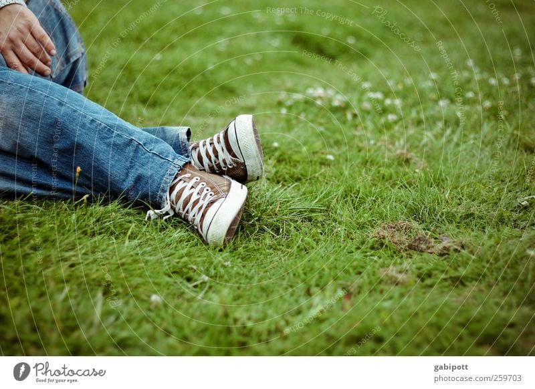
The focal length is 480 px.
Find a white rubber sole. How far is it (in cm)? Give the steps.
Location: (249, 146)
Endpoints: (242, 115), (257, 179)
Span in the image = √((257 - 242)² + (179 - 115)²) = 66 px
Real span ≈ 20.7 cm
Distance from the camera = focal length · real span / span in the image = 480 · 20.7 / 66 = 150.5 cm
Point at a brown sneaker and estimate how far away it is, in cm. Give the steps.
Location: (206, 203)
Endpoints: (170, 188), (239, 218)
Span in the image = √((239 - 170)² + (218 - 188)²) = 75 px
Real span ≈ 23.0 cm
Distance from the camera = focal length · real span / span in the image = 480 · 23.0 / 75 = 147.2 cm
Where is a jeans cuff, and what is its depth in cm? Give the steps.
Location: (169, 180)
Endpoints: (158, 205), (181, 156)
Span in the image = √((181 - 158)² + (205 - 156)²) = 54 px
Real span ≈ 16.6 cm
Distance from the camera = focal length · real span / span in the image = 480 · 16.6 / 54 = 147.6 cm
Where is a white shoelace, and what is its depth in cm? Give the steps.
Location: (182, 203)
Endpoints: (145, 219), (209, 188)
Span in the image = √((209 - 145)² + (219 - 188)²) = 71 px
Real span ≈ 21.8 cm
Distance from the camera = focal length · real span / span in the image = 480 · 21.8 / 71 = 147.4 cm
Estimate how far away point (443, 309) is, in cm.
126.0
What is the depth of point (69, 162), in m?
1.44
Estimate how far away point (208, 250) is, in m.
1.42
